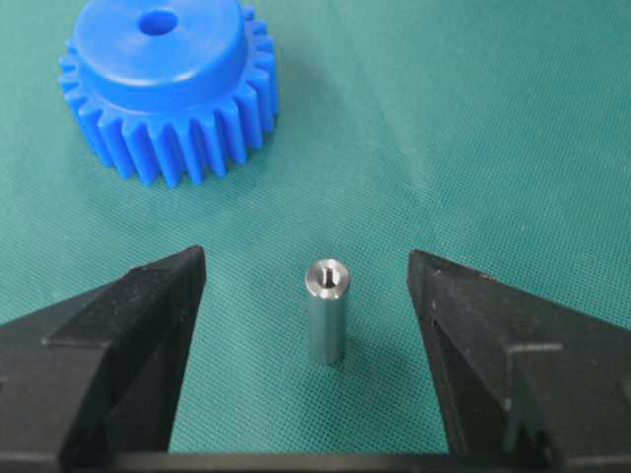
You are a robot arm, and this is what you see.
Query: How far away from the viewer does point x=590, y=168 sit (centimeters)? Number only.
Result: 24.0
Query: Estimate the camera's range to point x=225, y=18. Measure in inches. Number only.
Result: 8.7
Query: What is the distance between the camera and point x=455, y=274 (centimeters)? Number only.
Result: 13.2
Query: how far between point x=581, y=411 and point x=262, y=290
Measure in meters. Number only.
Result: 0.144
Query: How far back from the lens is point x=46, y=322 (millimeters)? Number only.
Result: 102
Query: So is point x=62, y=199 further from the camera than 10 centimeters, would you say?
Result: Yes.
